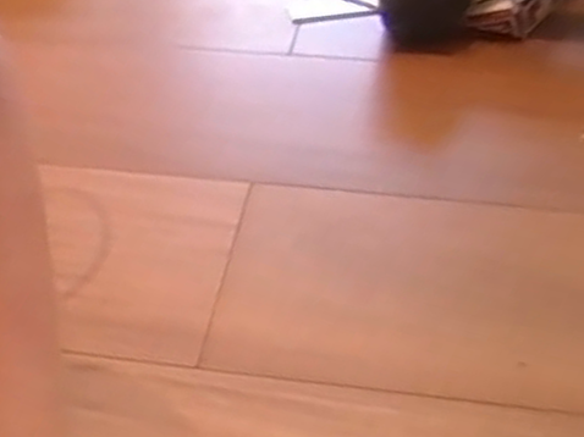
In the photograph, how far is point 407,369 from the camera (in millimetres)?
443

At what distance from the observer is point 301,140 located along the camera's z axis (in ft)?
1.875

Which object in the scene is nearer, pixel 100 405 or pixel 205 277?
pixel 100 405

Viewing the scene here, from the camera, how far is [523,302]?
47.5cm

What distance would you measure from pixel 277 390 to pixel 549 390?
12.4 centimetres

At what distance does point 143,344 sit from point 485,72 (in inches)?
12.28

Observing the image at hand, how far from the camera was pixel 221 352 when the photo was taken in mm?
459

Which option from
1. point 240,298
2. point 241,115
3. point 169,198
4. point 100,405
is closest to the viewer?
point 100,405

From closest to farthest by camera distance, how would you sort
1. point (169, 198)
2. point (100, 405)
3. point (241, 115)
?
point (100, 405) < point (169, 198) < point (241, 115)

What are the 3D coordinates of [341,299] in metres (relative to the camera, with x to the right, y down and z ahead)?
(0.025, 0.042, 0.484)

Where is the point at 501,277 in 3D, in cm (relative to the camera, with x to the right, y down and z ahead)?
(10.9, 3.1, 49.0)

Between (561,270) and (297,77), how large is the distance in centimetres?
23.3

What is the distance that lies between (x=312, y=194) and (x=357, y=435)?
0.165 metres

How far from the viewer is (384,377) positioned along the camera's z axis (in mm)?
439

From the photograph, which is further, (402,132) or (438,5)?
(438,5)

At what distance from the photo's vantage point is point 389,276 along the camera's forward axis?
0.495 metres

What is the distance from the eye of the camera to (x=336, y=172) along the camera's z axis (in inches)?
21.79

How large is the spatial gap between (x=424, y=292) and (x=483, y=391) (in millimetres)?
69

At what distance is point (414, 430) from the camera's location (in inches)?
16.57

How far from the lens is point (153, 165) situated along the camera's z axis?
568 mm

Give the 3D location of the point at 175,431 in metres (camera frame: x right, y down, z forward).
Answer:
(-0.053, 0.096, 0.425)

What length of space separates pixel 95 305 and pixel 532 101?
310 millimetres

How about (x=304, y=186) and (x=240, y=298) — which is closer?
(x=240, y=298)
